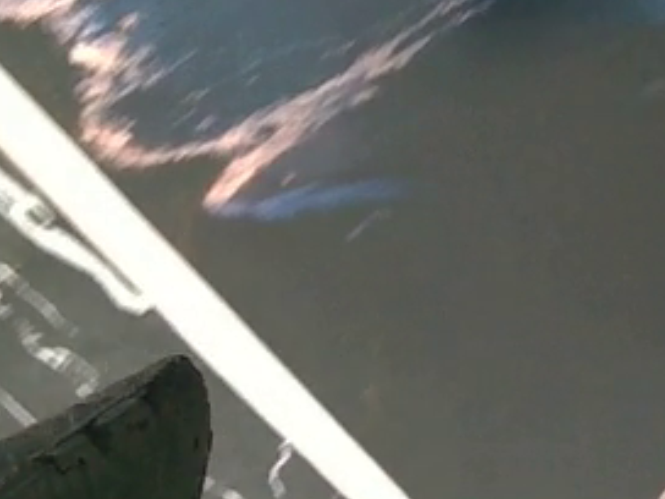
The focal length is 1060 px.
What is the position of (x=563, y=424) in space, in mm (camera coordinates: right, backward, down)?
(47, -208, 35)

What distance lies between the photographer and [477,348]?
20.6 cm

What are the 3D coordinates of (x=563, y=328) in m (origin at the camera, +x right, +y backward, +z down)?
(0.042, -0.189, 0.014)

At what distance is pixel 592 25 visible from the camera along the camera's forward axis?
0.144 metres

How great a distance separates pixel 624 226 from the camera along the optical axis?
0.166 metres

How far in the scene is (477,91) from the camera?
162mm

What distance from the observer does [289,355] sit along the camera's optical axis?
0.239 meters

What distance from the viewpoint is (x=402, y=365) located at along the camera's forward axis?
8.70 inches

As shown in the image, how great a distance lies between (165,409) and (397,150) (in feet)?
0.209

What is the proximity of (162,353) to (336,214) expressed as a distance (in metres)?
0.089

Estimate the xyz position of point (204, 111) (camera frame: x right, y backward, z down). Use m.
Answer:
(-0.022, -0.196, -0.025)

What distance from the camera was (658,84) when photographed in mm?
145

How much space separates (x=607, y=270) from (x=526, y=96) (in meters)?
0.035

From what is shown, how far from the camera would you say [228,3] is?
0.576 ft

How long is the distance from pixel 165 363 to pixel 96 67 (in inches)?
3.04

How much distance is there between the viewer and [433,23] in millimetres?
157
